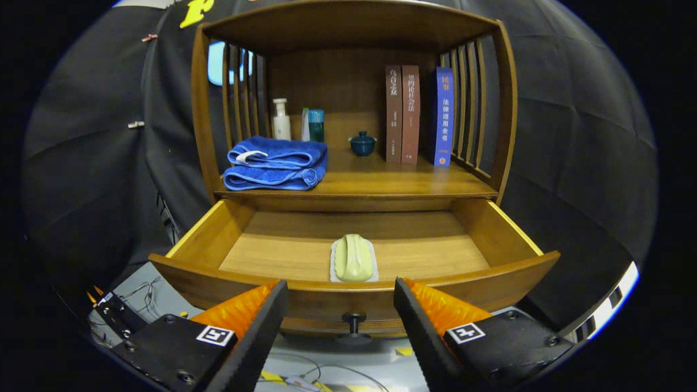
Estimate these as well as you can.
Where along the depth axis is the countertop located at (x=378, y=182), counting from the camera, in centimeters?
40.0
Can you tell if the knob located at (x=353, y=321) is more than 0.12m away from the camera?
yep
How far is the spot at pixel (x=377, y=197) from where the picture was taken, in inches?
14.0
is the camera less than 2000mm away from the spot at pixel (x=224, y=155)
yep
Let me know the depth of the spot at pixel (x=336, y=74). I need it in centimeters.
54.9
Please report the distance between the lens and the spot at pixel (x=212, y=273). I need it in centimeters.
17.9
